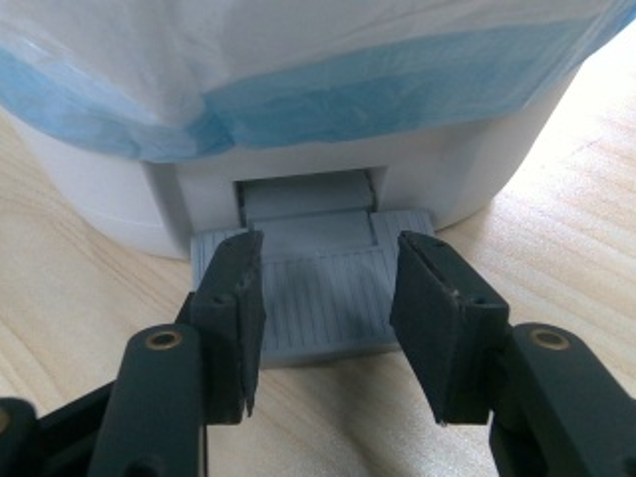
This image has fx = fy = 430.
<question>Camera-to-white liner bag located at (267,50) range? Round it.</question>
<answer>0.05 meters</answer>
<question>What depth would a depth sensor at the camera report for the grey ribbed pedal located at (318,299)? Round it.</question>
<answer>0.10 meters</answer>
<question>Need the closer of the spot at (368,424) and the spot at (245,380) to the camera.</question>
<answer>the spot at (245,380)</answer>
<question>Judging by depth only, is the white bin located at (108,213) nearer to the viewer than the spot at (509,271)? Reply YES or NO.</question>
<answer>YES</answer>
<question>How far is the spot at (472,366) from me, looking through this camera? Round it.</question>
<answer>0.07 meters</answer>
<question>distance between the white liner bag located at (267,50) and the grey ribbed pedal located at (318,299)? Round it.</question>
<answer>0.06 meters</answer>
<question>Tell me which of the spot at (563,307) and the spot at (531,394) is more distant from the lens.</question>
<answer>the spot at (563,307)</answer>
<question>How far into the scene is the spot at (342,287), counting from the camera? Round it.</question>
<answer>0.10 meters</answer>
